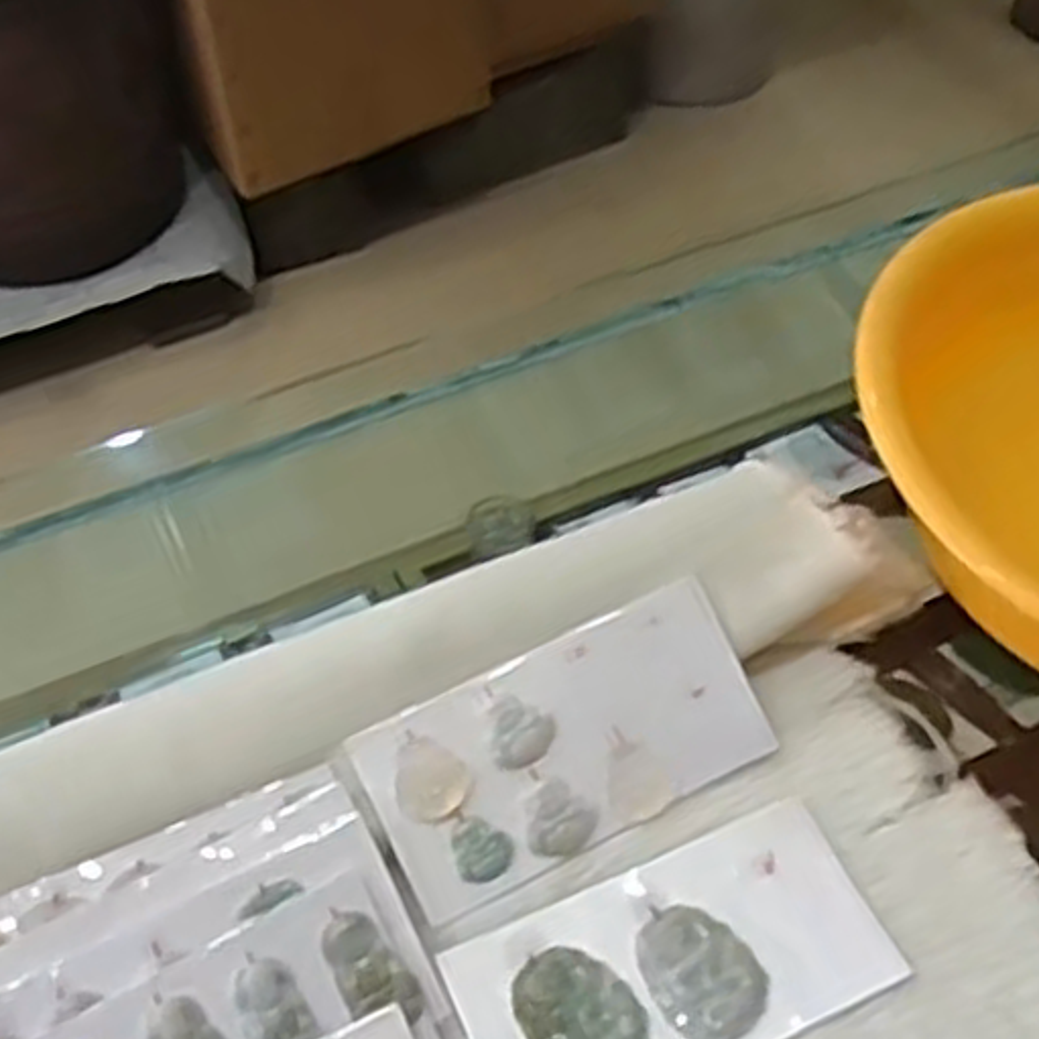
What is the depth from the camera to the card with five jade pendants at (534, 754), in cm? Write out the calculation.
Edge pixels: (385, 839), (739, 661)
Physical span across the line of sight ~ 15.5 cm
Span in pixels = sqrt((739 - 385)**2 + (839 - 661)**2) = 396 px
Focal length ~ 1350 px
Distance from the camera = focal length * physical span / span in pixels = 1350 * 15.5 / 396 = 52.8 cm
